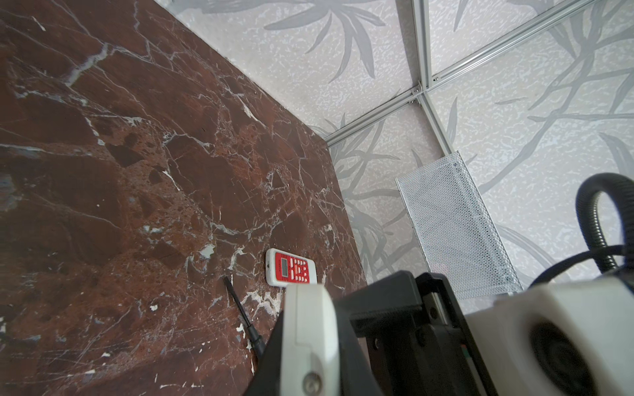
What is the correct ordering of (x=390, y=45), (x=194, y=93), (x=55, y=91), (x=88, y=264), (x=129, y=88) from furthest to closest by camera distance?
1. (x=390, y=45)
2. (x=194, y=93)
3. (x=129, y=88)
4. (x=55, y=91)
5. (x=88, y=264)

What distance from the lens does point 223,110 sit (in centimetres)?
39.8

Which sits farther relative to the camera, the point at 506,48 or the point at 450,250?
the point at 506,48

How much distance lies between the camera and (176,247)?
0.813 ft

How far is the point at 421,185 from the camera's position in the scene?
66.8 centimetres

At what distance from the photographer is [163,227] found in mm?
243

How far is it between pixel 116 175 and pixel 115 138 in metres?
0.04

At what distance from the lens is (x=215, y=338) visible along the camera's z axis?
250mm

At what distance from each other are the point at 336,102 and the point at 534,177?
0.59m

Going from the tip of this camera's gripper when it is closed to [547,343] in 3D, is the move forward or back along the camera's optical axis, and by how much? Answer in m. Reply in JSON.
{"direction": "back", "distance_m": 0.022}

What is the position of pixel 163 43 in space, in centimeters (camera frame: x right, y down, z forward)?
(-22.6, -21.3, 33.0)

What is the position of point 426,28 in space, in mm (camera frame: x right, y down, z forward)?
(263, -377, 529)

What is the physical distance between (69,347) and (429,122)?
855 mm

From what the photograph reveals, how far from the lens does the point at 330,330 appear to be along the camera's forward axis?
6.6 cm

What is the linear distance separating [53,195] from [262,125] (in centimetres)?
36.2

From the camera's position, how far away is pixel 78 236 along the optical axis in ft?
0.60

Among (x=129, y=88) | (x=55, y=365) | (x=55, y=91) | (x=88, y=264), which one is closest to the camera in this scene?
(x=55, y=365)

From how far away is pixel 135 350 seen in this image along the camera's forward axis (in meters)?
0.19

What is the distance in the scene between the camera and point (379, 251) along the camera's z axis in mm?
775

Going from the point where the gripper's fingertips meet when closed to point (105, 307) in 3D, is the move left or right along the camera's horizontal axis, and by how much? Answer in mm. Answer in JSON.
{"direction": "left", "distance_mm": 172}

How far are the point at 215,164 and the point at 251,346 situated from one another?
24.2cm

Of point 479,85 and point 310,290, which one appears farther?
point 479,85

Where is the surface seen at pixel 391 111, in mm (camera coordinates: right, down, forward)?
(272, -292, 805)

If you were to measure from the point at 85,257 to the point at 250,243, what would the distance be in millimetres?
186

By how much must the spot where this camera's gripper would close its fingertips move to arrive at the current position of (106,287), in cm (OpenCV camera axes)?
(-17.6, 2.0, 9.3)

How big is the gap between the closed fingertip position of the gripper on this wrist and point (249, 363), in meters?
0.24

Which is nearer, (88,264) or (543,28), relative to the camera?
(88,264)
